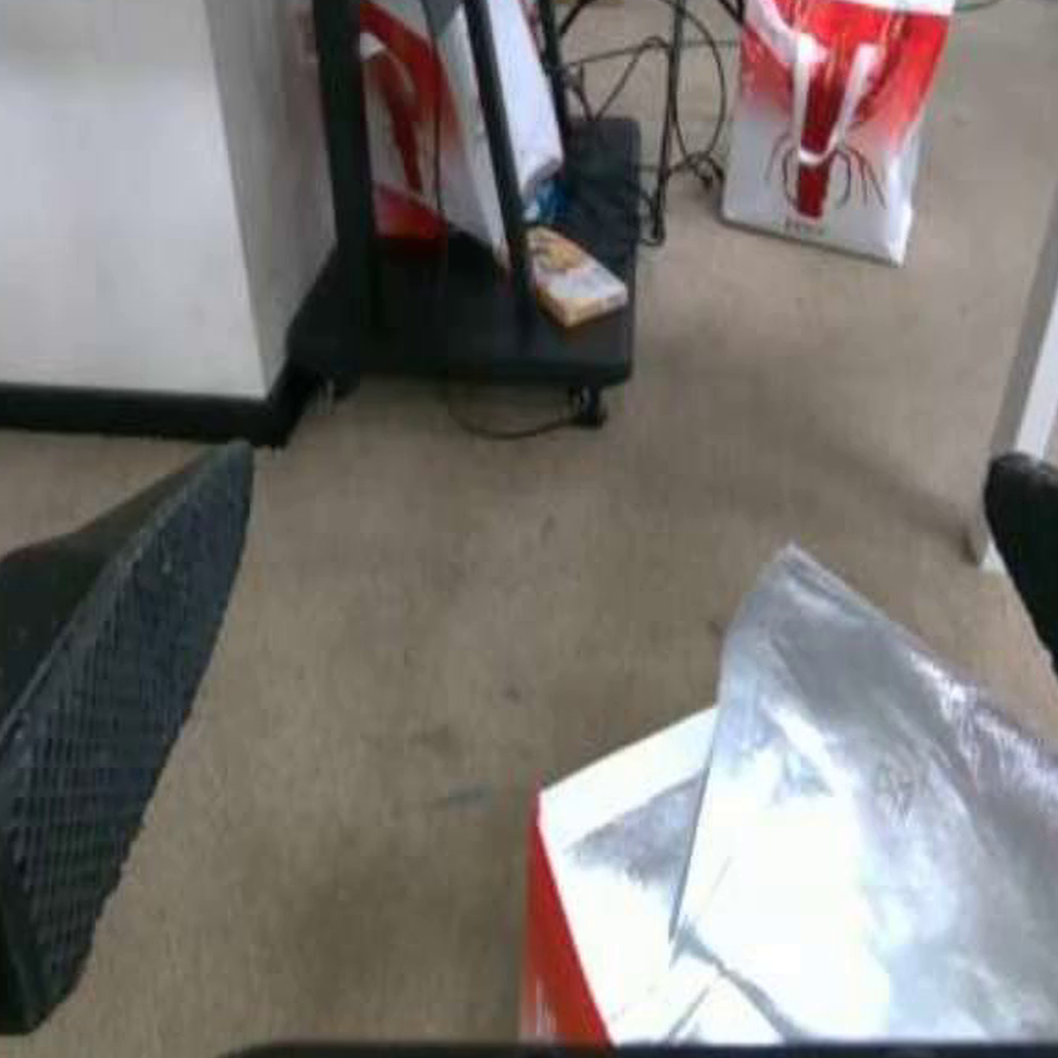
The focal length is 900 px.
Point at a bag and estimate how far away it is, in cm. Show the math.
Location: (840, 50)
Edges: (738, 90), (919, 125)
Size in pixels = √((919 − 738)² + (125 − 90)²) = 184 px
True size ≈ 26.0 cm
Depth = focal length × true size ÷ size in pixels = 900 × 26.0 ÷ 184 = 127.2 cm
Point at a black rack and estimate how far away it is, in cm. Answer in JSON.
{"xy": [392, 307], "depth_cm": 110.4}
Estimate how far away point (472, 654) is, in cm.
82.4
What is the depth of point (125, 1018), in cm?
59.5
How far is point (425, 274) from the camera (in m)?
1.161
